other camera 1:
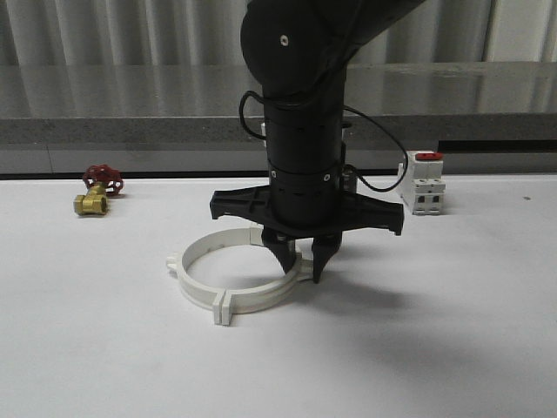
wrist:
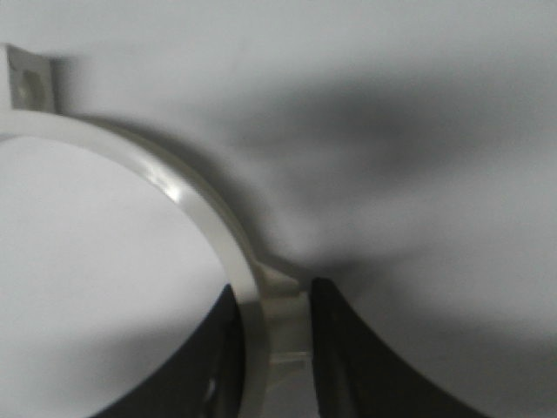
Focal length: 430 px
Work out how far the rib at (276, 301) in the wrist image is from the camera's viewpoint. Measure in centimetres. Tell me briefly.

About 10.7 cm from the camera.

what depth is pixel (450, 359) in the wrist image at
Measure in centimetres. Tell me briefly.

13.1 cm from the camera.

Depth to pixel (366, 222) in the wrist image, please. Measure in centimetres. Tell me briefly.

Around 12.6 cm.

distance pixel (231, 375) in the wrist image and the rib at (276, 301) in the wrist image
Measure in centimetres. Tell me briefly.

Around 3.6 cm.

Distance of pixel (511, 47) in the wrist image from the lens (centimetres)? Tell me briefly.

Maybe 12.4 cm.

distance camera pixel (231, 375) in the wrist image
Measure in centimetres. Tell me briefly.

About 7.3 cm.

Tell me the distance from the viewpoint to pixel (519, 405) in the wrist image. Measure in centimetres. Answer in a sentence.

It's 13.2 cm away.

